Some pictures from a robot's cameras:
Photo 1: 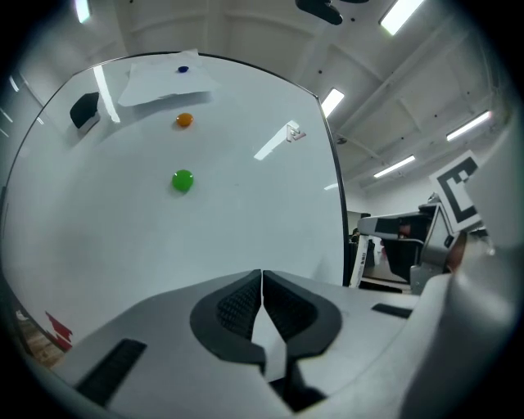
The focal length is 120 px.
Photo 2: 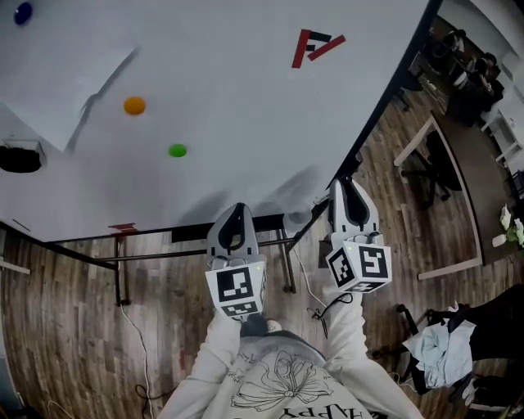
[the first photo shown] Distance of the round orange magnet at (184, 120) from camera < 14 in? Yep
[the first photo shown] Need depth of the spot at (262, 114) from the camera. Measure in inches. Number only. 9.7
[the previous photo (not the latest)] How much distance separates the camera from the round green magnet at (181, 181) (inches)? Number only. 5.9
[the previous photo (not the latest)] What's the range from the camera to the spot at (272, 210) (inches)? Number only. 8.0
